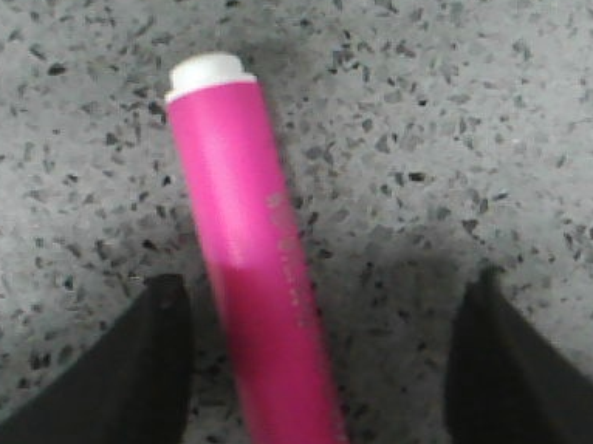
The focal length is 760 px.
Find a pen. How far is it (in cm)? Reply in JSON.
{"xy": [251, 291], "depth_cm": 11.6}
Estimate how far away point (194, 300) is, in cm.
12.9
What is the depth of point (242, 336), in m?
0.117
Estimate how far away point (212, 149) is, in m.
0.118
